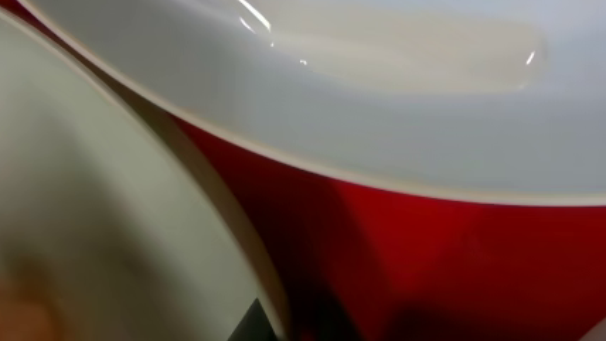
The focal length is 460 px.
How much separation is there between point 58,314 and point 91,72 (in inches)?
2.57

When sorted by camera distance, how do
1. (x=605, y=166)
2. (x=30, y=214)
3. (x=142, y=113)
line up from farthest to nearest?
(x=30, y=214)
(x=142, y=113)
(x=605, y=166)

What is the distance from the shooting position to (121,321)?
0.368ft

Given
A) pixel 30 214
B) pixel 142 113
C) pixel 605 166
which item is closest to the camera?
pixel 605 166

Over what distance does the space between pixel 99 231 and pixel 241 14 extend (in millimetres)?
61

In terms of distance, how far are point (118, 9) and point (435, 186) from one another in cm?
6.2

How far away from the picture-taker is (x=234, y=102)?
0.077 meters

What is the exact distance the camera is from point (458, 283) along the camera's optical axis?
8.9 cm

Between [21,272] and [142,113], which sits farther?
[21,272]

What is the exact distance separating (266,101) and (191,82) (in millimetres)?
14

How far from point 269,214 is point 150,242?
0.028 m

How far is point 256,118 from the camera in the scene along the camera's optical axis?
76 mm

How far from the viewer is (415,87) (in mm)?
73

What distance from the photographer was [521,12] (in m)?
0.066

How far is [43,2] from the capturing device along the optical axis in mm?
81

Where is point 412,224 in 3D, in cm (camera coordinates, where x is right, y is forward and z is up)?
(2.1, 8.7, -1.0)

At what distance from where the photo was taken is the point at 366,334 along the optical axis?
99 mm

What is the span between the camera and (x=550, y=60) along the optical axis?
0.067 metres

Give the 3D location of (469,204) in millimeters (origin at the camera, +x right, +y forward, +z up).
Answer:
(30, 82, -6)

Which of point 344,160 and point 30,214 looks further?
point 30,214

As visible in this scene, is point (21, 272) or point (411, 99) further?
point (21, 272)

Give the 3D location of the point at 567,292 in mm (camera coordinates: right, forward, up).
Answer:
(47, 84, -22)

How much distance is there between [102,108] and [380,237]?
2.42 inches
